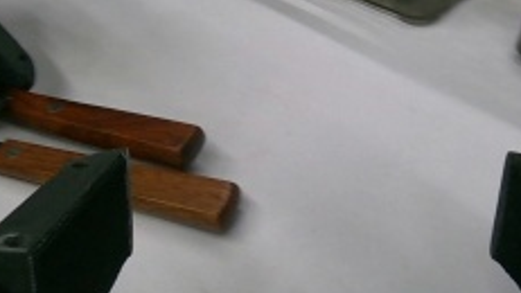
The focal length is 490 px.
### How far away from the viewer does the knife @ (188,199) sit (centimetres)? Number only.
15.4

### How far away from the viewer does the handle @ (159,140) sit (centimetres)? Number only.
17.1

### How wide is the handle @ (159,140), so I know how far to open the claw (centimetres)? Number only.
1.4

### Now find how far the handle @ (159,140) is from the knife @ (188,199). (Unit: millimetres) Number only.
28

